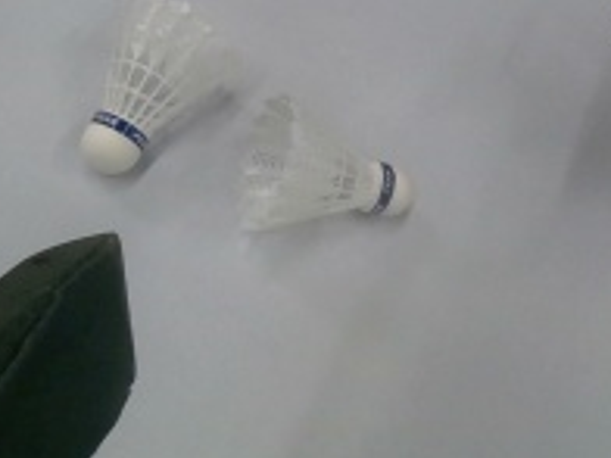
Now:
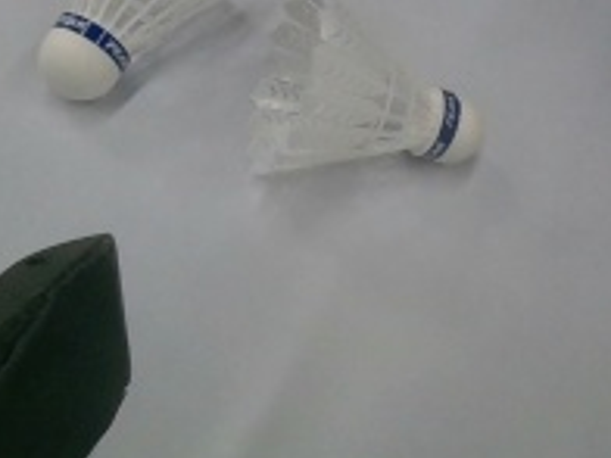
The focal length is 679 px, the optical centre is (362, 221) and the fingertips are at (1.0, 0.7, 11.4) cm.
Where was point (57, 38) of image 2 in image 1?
[94, 131]
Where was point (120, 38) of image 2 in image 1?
[141, 129]
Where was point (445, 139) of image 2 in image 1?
[384, 202]
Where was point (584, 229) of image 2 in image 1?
[490, 265]
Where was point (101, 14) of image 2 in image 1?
[127, 111]
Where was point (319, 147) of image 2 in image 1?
[291, 208]
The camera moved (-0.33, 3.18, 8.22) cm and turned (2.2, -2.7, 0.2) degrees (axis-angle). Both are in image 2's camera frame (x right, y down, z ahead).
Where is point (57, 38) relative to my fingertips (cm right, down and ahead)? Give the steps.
Same point in image 1: (94, 131)
Lens distortion: small
Without the rotation = (94, 131) rotated by (-2.2, 2.7, -0.2) degrees = (131, 160)
Shift in y = 160 - 38 = 122 px
Pixels from centre = 160 - 221 = -61 px
Depth = (focal length * move down - pixels from centre * move ahead) / shift = (679 * 3.18 - (-61) * 8.22) / 122 = (2159.22 - (-501.42)) / 122 = 2660.64 / 122 = 21.8 cm
Right of the camera = (x - centre x) * depth / focal length = (57 - 362) * 21.8 / 679 = -9.8 cm
Down from the camera = (y - centre y) * depth / focal length = (38 - 221) * 21.8 / 679 = -5.9 cm
Offset = (right, down, depth) - fingertips = (-9.8, -5.9, 21.8) - (1.0, 0.7, 11.4) = (-10.8, -6.6, 10.4) cm
Between the fingers? no
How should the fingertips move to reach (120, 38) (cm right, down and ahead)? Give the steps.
Same point in image 1: (141, 129)
Lens distortion: small
Without the rotation = (141, 129) rotated by (-2.2, 2.7, -0.2) degrees = (176, 157)
Shift in y = 157 - 38 = 119 px
Pixels from centre = 157 - 221 = -64 px
Depth = (focal length * move down - pixels from centre * move ahead) / shift = (679 * 3.18 - (-64) * 8.22) / 119 = (2159.22 - (-526.08)) / 119 = 2685.3 / 119 = 22.6 cm
Right of the camera = (x - centre x) * depth / focal length = (120 - 362) * 22.6 / 679 = -8.1 cm
Down from the camera = (y - centre y) * depth / focal length = (38 - 221) * 22.6 / 679 = -6.1 cm
Offset = (right, down, depth) - fingertips = (-8.1, -6.1, 22.6) - (1.0, 0.7, 11.4) = (-9.1, -6.8, 11.2) cm
Between the fingers? no
